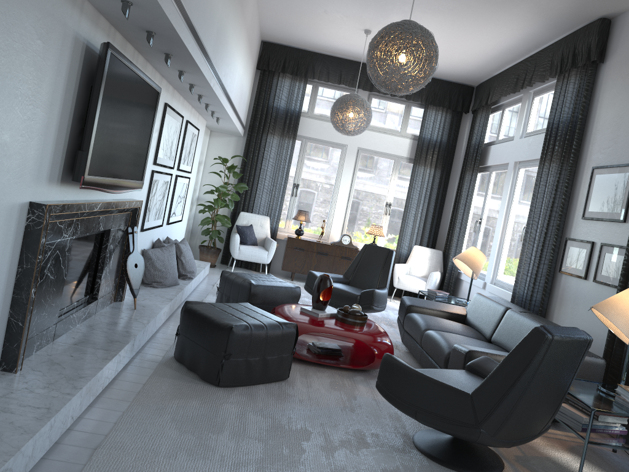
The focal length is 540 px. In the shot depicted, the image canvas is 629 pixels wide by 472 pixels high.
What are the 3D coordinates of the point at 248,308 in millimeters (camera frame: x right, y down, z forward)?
(-442, 634, 3646)

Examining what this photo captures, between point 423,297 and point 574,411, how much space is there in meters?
5.26

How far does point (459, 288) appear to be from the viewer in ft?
24.3

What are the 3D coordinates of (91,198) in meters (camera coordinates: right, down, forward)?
(-1.30, -0.09, 3.18)

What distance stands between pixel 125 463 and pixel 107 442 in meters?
0.18

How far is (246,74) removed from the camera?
21.8ft

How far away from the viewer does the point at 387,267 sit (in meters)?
5.81

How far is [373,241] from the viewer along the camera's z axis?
781cm

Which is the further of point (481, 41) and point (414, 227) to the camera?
point (414, 227)

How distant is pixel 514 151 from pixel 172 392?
5067 millimetres

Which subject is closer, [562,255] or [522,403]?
[522,403]

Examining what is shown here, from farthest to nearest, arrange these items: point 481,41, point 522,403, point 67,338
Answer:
1. point 481,41
2. point 67,338
3. point 522,403

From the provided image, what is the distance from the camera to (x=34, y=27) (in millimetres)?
2143

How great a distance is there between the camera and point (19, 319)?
2.41m

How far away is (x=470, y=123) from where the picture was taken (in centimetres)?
822

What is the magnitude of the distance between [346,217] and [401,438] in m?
5.36

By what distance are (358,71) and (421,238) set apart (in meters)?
2.62

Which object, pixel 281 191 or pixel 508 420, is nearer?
pixel 508 420

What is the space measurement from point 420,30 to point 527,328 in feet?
7.40

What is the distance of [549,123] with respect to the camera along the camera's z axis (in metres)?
5.53

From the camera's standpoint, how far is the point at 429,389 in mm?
2613

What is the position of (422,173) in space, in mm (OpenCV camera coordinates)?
(1603, -603, 8094)

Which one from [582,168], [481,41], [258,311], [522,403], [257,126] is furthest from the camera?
[257,126]
